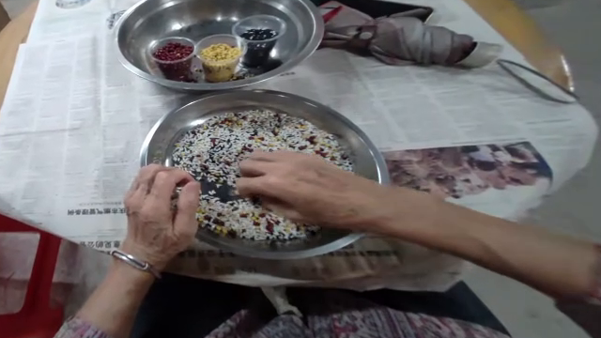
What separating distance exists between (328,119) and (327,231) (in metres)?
0.16

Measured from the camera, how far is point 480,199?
1.518 ft

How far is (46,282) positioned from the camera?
617 mm

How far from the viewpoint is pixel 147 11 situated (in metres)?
0.36

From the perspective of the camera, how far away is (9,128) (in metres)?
0.32

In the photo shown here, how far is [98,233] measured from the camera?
0.32m

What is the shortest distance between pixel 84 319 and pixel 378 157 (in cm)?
35.7

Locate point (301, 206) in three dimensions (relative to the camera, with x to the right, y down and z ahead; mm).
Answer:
(-1, 42, 312)

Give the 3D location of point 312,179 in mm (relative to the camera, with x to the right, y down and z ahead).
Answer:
(9, 12, 313)

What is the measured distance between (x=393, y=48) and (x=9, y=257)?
1081mm

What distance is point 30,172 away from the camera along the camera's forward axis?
31.4 centimetres

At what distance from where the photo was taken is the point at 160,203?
0.27 meters

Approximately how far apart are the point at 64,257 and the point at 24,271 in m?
0.13

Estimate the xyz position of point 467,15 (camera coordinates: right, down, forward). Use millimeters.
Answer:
(224, -298, 569)

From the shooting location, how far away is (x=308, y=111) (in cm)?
41.4

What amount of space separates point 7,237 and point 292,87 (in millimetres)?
982

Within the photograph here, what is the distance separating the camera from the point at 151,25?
1.298 ft
